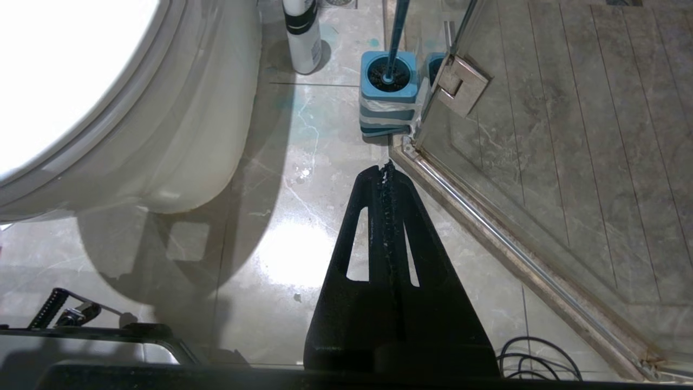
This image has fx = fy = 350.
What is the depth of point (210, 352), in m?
0.61
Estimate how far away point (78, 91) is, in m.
0.28
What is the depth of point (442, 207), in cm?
70.5
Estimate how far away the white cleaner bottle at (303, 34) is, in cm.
75.5
